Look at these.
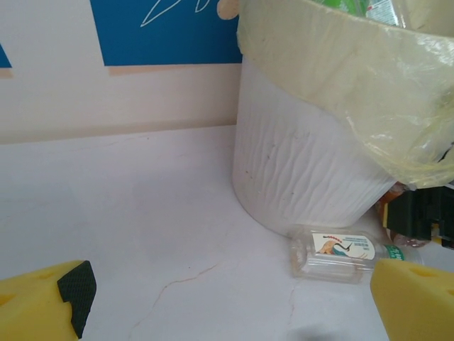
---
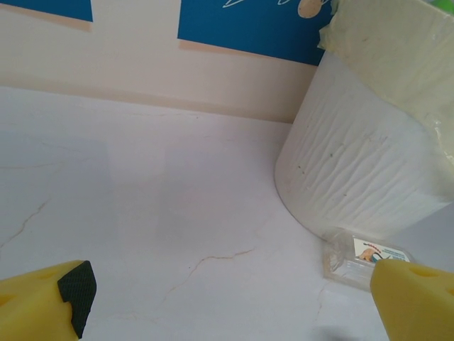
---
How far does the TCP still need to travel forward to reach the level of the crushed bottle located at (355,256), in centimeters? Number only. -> 19.0
